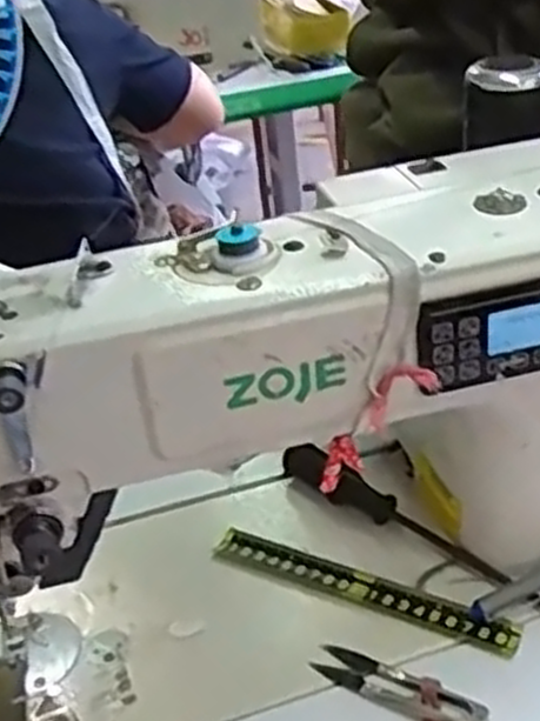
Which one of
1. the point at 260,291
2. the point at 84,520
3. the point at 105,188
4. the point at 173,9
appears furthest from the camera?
the point at 173,9

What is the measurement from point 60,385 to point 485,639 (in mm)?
277

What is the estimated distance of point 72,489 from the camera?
1.550ft

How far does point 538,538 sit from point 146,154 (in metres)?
1.214

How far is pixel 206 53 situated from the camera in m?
1.569

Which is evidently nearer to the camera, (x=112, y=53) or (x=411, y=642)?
(x=411, y=642)

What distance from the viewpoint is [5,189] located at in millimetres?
1115

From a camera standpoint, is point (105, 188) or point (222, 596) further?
point (105, 188)

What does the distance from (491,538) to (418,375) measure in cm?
16.3

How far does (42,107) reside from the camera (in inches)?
41.39

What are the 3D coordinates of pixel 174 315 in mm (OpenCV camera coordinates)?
(-44, -21, 443)

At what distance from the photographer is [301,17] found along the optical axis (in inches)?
63.72

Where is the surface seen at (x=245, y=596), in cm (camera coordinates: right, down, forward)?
(-1.4, 14.4, 58.4)

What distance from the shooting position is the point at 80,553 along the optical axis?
1.682 feet

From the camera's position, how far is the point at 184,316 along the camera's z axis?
443 mm

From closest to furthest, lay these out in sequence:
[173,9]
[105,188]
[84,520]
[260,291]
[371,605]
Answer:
1. [260,291]
2. [84,520]
3. [371,605]
4. [105,188]
5. [173,9]

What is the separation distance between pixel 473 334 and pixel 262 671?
0.731 feet

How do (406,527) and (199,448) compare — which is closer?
(199,448)

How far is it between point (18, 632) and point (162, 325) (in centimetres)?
24.5

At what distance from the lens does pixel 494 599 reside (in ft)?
1.755

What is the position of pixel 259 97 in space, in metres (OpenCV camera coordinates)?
(-0.016, -0.421, 1.493)

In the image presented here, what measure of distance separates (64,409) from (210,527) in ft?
0.737

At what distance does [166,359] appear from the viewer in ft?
1.463
